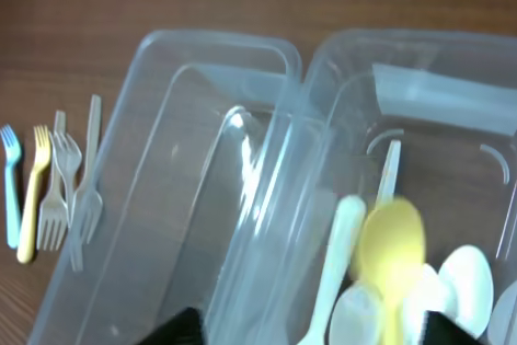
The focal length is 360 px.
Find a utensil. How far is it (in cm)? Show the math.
Pixel: (24, 253)
Endpoints: (25, 261), (44, 126)
Apparent span = sqrt((44 - 25)**2 + (261 - 126)**2) = 136 px
Actual span ~ 16.0 cm
Distance from the camera = focal length * actual span / apparent span = 360 * 16.0 / 136 = 42.4 cm
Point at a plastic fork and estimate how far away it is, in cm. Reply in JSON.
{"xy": [12, 147], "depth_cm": 43.7}
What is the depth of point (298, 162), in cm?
22.0
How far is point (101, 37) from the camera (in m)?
0.418
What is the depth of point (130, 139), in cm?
25.6
